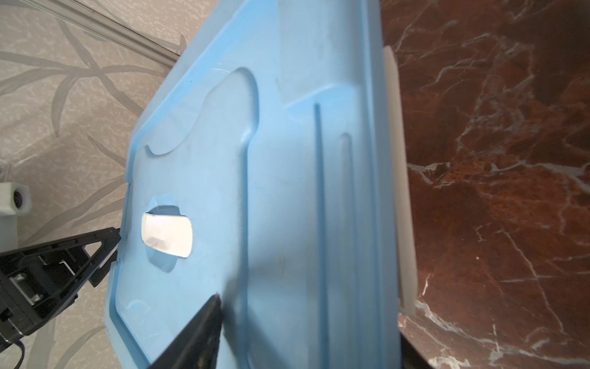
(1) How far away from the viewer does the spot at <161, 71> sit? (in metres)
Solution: 0.565 metres, roughly.
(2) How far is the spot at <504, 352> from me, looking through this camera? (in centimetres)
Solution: 15.5 centimetres or so.
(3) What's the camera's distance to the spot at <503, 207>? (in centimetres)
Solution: Roughly 16.2 centimetres from the viewpoint.
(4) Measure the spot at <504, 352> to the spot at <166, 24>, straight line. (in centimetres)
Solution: Roughly 68.8 centimetres in a straight line.
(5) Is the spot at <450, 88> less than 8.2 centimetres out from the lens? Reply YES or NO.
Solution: NO
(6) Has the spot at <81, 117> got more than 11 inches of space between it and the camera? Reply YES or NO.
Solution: YES
